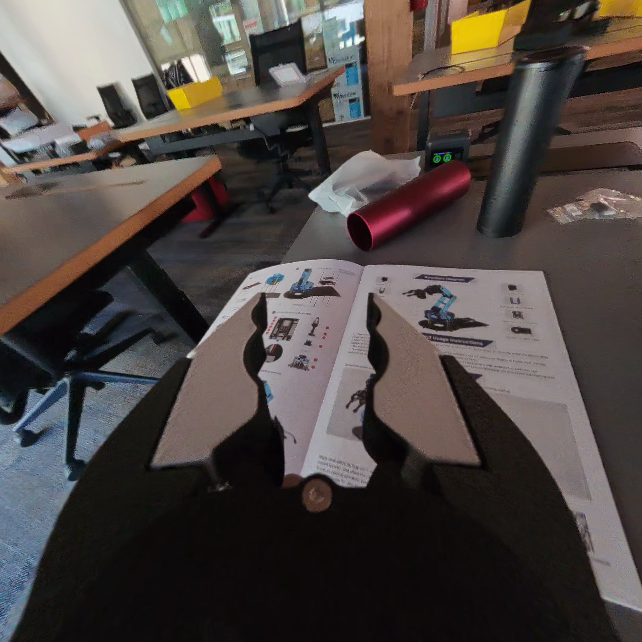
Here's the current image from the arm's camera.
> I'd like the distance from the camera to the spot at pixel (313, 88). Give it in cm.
122.7
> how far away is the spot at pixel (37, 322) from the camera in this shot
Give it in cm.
81.3
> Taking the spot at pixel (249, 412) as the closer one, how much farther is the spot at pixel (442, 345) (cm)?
20.2
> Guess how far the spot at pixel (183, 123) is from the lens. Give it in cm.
135.4
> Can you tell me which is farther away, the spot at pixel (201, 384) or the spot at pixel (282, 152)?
spot at pixel (282, 152)
